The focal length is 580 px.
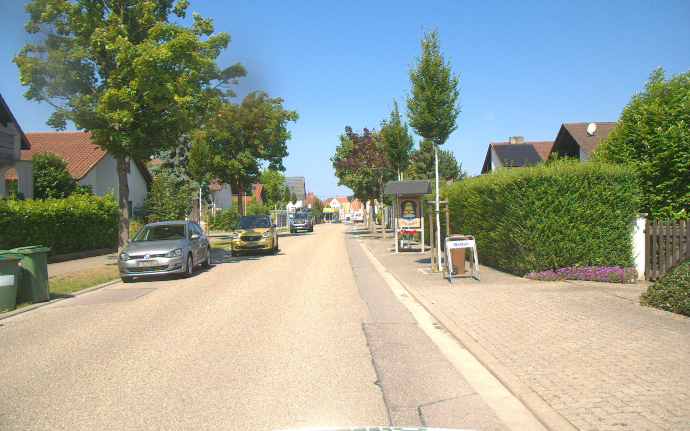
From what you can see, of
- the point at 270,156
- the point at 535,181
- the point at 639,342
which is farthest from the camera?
the point at 270,156

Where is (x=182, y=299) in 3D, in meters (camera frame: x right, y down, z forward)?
(-3.19, 1.58, 10.98)

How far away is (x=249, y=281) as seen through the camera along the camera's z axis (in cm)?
1342

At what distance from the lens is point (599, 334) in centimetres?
700

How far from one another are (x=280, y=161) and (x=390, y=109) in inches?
718

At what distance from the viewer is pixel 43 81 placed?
1556 cm

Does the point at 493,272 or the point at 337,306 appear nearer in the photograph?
the point at 337,306

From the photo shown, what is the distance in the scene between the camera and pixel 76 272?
1703cm

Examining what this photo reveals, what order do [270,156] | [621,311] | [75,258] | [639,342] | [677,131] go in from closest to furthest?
1. [639,342]
2. [621,311]
3. [677,131]
4. [75,258]
5. [270,156]

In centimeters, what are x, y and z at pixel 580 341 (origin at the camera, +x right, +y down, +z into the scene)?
(267, 143, 674)

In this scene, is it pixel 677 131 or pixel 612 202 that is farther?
pixel 677 131

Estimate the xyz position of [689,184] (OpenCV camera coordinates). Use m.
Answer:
(8.46, -0.67, 14.48)

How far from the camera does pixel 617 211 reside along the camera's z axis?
12.8 meters

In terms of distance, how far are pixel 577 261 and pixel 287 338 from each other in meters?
8.12

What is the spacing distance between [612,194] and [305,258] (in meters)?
10.6

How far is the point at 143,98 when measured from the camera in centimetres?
1810

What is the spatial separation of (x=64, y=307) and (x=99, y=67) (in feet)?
27.2

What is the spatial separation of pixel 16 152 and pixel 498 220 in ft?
65.3

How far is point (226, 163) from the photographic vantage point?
38.4 m

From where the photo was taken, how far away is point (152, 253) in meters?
14.4

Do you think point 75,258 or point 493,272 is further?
point 75,258

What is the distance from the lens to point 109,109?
16.1 metres

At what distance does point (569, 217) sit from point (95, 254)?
20387mm
